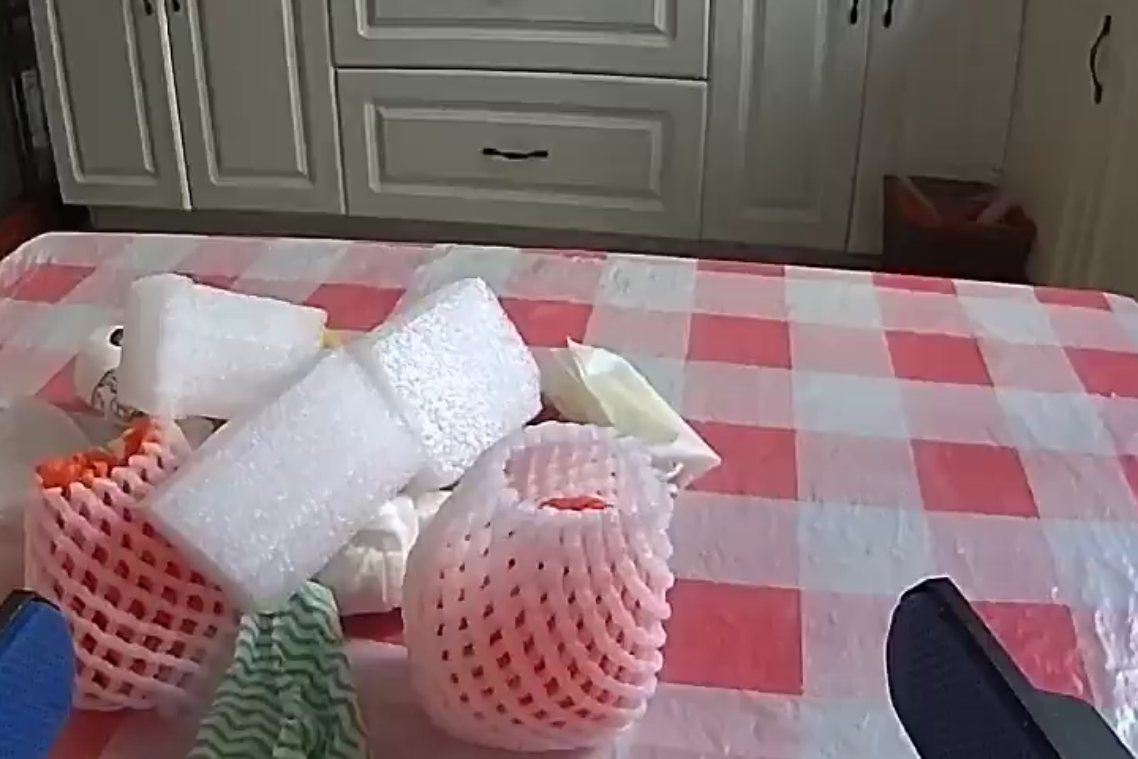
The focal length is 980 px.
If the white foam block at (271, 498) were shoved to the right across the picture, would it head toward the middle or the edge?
the middle
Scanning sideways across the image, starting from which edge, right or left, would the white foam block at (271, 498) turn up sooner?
left
